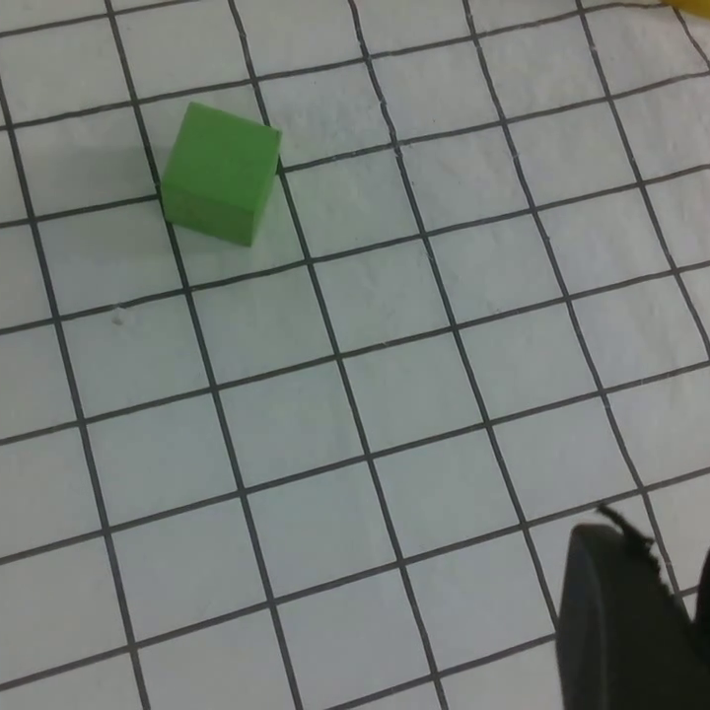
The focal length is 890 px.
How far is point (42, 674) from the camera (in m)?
0.298
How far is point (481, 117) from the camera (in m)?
0.381
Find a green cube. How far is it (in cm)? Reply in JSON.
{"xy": [220, 172], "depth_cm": 31.9}
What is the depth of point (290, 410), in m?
0.334
